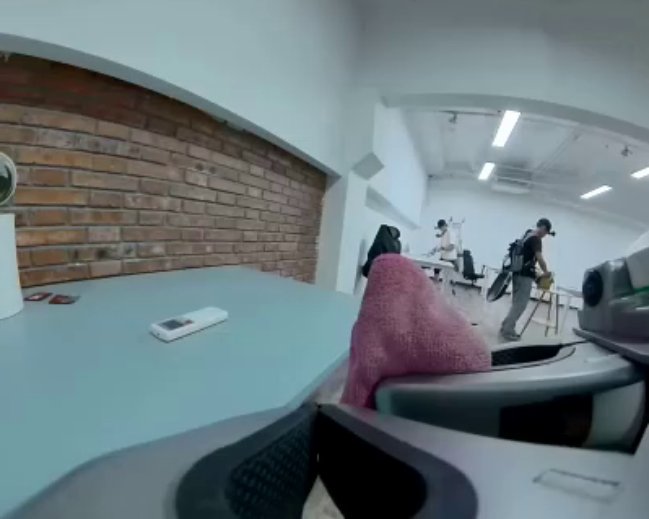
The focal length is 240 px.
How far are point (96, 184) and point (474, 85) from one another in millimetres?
2205

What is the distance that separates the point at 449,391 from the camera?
0.074 m

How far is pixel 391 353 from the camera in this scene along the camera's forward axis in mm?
105

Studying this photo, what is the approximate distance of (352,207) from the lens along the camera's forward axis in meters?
1.906

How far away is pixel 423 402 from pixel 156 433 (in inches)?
10.55

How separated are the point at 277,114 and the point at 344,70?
94.9cm

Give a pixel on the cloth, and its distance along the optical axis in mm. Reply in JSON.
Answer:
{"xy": [410, 322], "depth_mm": 107}

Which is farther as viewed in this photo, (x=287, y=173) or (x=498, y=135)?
(x=498, y=135)

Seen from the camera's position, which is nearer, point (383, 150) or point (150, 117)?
point (150, 117)

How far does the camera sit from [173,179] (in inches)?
32.86

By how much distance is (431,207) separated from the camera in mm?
5134

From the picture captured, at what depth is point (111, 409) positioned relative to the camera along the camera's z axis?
19.6 cm

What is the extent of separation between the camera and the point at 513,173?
13.717ft

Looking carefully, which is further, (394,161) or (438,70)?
(394,161)

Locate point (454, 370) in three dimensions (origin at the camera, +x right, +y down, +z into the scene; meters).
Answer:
(0.056, 0.046, 0.091)

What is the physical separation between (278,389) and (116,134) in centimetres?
90.7

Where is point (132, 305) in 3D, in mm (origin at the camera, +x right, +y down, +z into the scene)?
(-461, 102, 491)

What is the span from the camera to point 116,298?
0.509 metres
